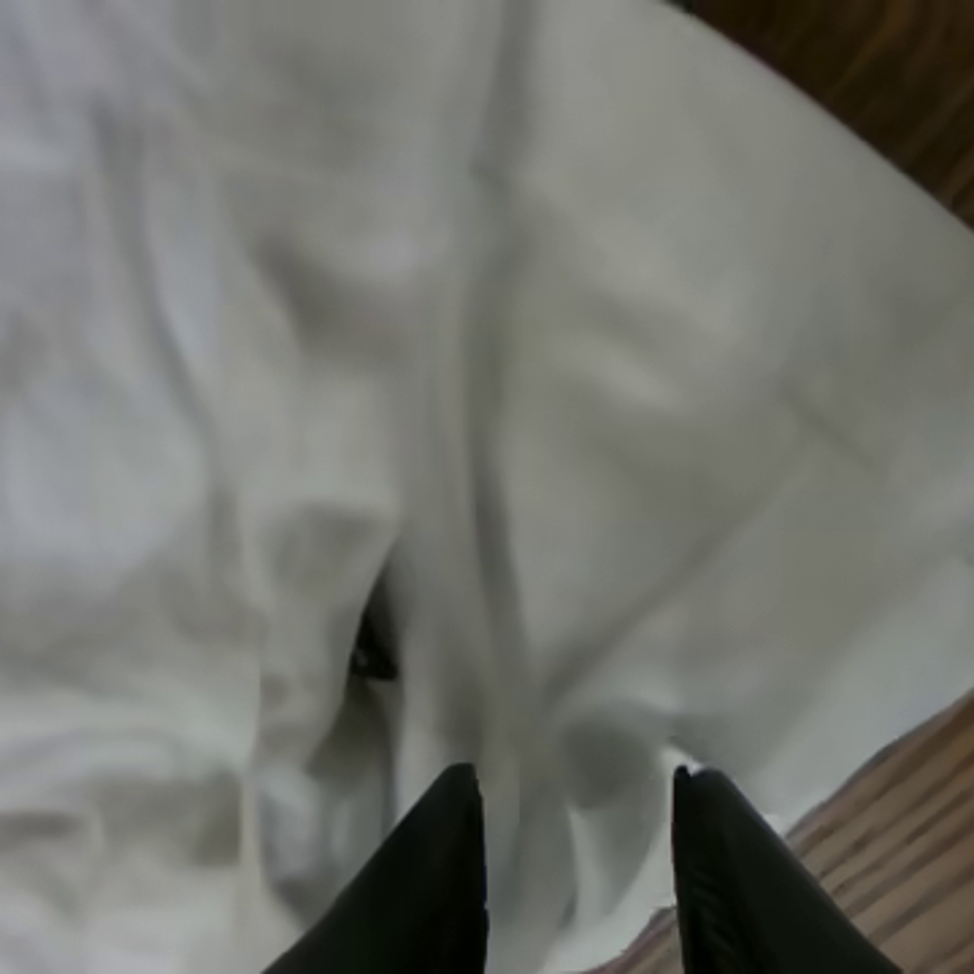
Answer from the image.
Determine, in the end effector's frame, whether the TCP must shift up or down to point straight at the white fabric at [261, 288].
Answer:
up
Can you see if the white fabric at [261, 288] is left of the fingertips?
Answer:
Yes
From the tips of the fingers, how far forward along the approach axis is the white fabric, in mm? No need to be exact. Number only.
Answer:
40
